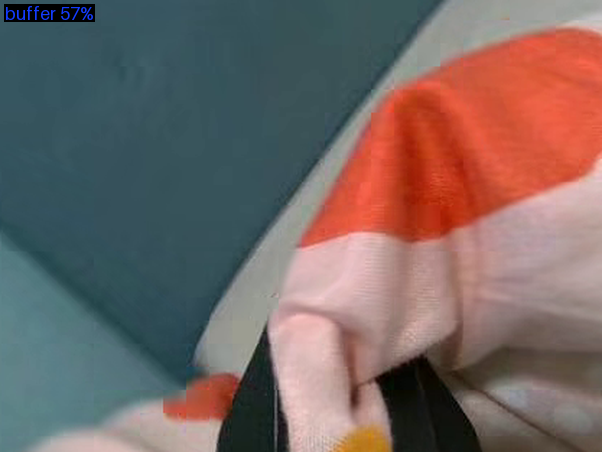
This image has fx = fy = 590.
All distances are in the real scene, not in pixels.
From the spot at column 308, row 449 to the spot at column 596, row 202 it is 0.045 meters.
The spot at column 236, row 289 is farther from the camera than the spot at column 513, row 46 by 0.673 meters.
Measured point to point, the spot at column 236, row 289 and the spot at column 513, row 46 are 0.692 meters apart.
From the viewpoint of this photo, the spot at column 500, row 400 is 0.116 meters away.
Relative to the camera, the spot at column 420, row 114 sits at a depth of 0.081 meters.
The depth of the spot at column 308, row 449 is 0.066 meters.
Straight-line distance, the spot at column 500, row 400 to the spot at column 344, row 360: 0.059 meters.
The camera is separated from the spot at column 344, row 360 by 0.071 meters.
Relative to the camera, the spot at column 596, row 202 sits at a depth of 0.072 meters.
